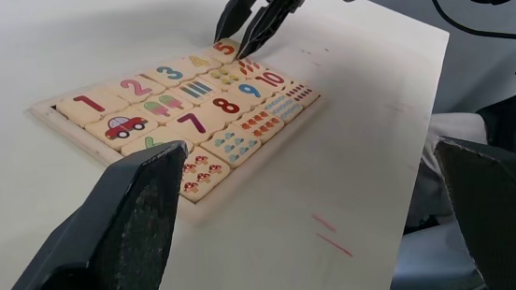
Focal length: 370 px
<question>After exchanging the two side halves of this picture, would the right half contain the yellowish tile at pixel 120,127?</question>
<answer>yes</answer>
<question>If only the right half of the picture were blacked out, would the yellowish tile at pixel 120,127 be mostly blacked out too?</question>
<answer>no</answer>
